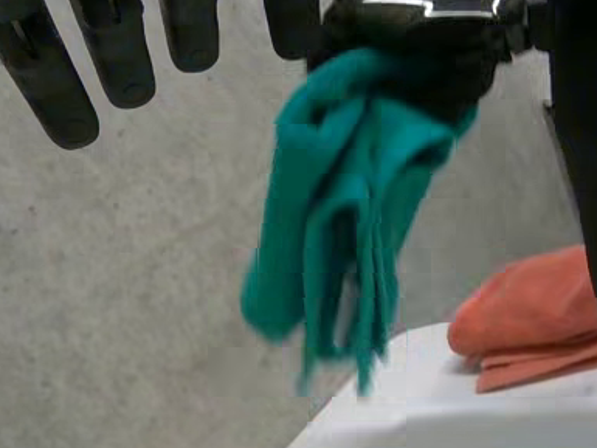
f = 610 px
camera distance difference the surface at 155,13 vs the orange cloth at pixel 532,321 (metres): 0.259
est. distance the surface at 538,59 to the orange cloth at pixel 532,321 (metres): 1.350
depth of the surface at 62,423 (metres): 0.602
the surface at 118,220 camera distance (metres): 0.716
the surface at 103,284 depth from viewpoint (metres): 0.678
